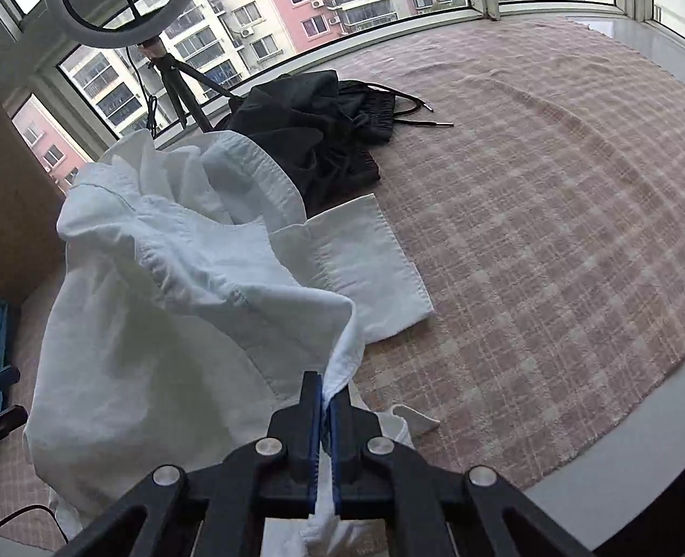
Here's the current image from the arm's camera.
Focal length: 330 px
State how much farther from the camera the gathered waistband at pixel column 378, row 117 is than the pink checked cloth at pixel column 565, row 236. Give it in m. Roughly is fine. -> About 0.14 m
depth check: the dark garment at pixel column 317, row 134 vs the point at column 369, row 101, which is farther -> The point at column 369, row 101
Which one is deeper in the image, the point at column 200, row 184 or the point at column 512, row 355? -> The point at column 200, row 184
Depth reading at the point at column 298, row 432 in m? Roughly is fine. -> About 0.08 m
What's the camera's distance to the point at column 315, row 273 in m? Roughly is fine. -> About 0.25 m
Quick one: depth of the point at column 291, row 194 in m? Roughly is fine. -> About 0.26 m
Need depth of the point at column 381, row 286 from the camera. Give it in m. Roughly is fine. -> About 0.25 m
